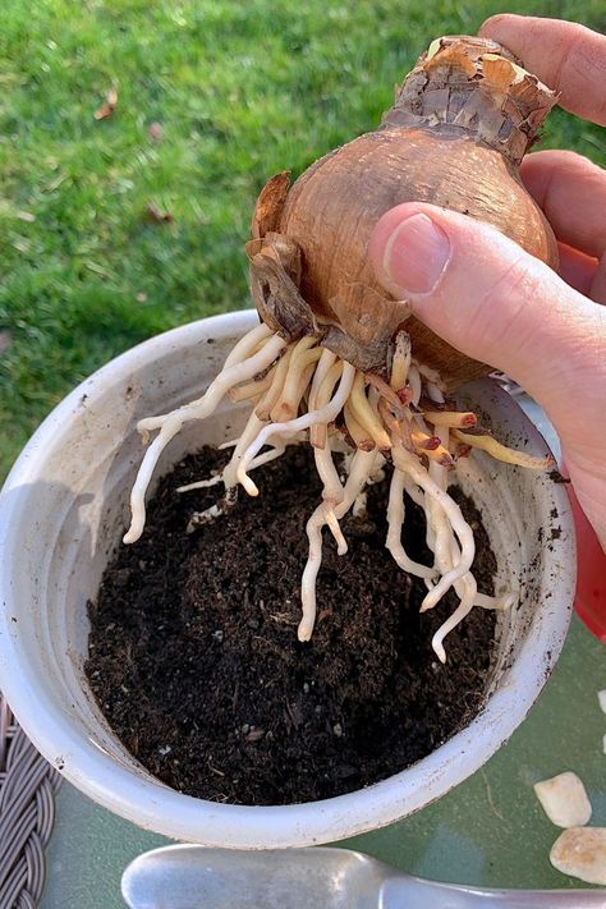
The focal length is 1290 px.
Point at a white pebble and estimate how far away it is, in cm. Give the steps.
Pixel: (564, 800)
Opposite edges: (546, 780), (584, 823)
Apparent size = sqrt((584 - 546)^2 + (823 - 780)^2) = 57 px
True size ≈ 1.7 cm
Depth = focal length * true size / apparent size = 1290 * 1.7 / 57 = 38.5 cm
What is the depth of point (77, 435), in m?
0.355
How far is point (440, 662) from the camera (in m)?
0.350
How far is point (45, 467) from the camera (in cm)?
34.7
